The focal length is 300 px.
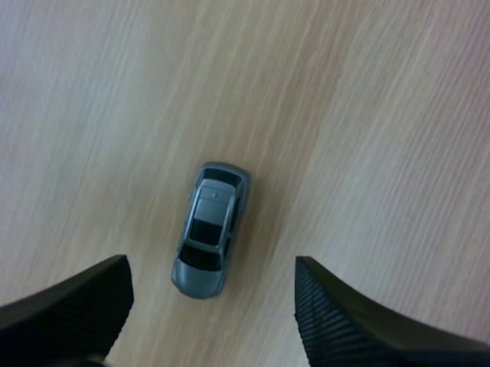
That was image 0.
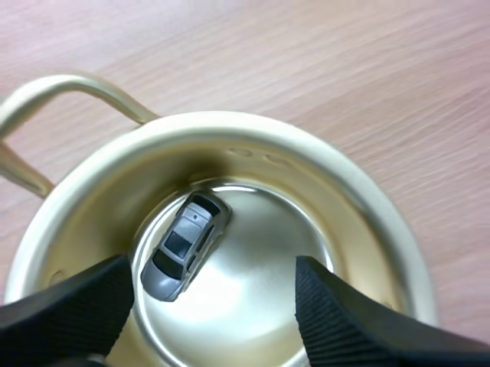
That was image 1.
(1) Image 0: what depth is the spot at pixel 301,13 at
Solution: 14.6 centimetres
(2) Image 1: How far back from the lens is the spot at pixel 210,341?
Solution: 17.8 centimetres
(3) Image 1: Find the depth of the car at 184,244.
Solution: 16.9 centimetres
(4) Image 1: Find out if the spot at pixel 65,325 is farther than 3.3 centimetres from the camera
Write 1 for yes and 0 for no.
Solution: 1
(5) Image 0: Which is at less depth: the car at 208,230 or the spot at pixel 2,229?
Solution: the car at 208,230
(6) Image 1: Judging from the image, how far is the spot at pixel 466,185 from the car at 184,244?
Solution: 17.2 centimetres
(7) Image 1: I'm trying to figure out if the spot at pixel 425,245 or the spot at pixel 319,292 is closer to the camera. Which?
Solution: the spot at pixel 319,292
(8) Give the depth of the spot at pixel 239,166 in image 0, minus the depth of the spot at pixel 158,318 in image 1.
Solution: -2.8 centimetres
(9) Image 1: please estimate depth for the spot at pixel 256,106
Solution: 18.9 centimetres
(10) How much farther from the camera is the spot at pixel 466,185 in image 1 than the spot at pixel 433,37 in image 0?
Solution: 3.1 centimetres
